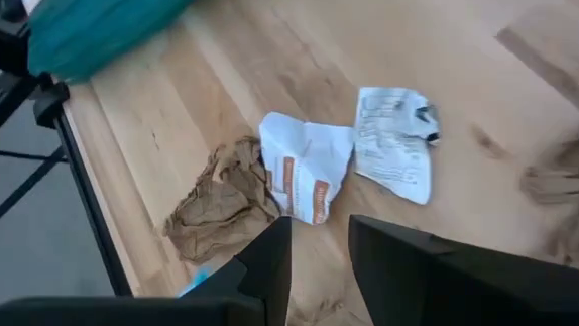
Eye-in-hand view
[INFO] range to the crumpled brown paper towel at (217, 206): 25.1 cm
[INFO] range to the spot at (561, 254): 18.2 cm
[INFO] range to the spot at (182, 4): 33.7 cm
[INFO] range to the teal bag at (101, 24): 32.9 cm
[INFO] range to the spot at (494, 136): 21.2 cm
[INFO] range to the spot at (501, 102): 21.5 cm
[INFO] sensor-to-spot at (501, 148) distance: 21.0 cm
